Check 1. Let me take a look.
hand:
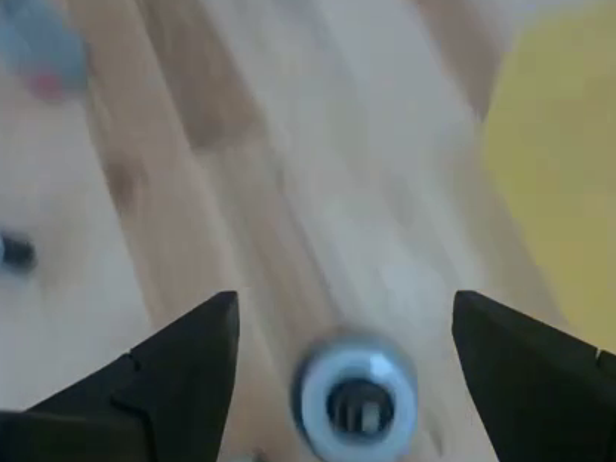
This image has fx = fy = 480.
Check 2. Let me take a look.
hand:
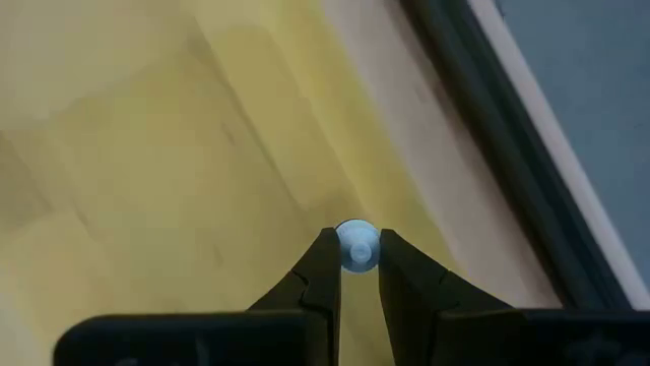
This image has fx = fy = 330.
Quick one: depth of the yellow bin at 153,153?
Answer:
158 millimeters
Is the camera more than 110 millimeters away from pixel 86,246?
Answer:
yes
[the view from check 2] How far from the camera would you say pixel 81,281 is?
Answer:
155 millimeters
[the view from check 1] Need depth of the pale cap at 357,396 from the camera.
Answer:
109 millimeters
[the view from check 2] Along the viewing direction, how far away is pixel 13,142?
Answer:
155 millimeters
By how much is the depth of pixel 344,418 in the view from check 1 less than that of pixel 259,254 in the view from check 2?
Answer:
53 millimeters
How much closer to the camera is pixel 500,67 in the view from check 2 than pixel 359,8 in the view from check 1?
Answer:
93 millimeters
